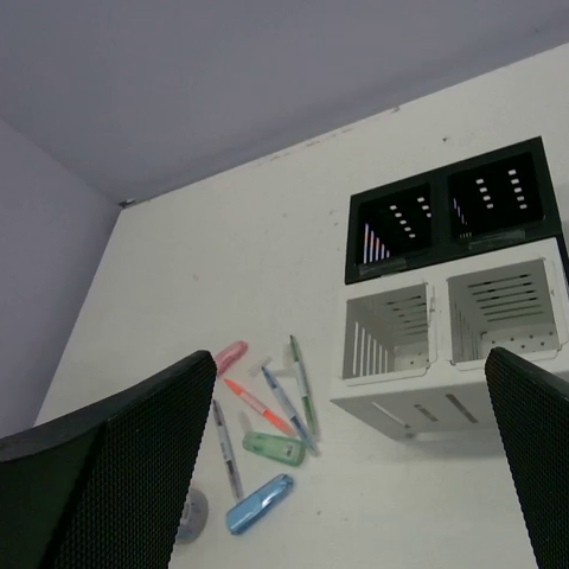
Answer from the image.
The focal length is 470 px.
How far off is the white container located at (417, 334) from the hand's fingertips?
32.0cm
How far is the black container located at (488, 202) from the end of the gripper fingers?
35.2cm
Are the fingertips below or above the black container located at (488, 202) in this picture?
below
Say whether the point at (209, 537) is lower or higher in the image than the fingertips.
lower
